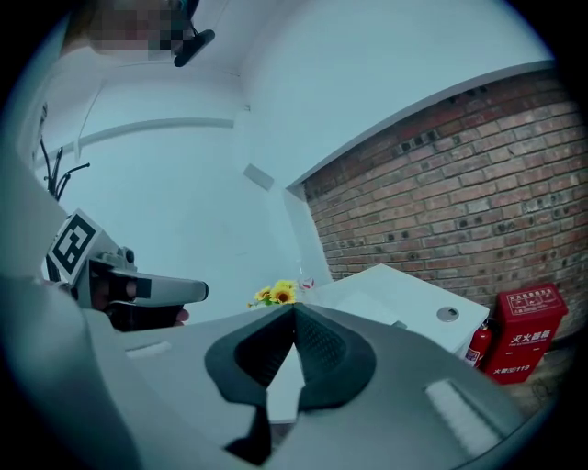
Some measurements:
* **the surface at 358,117 distance from the surface at 260,235 (inches):** 35.0
* **the surface at 238,278 z-depth (inches):** 31.9
* **nearer item, the surface at 260,235 vs the surface at 385,221:** surface at 385,221
* **farther from lens, the surface at 391,164 or the surface at 373,265:** surface at 373,265
* **the surface at 312,209 depth value (inches):** 41.0
* **distance camera to the surface at 358,117 (inches):** 18.8
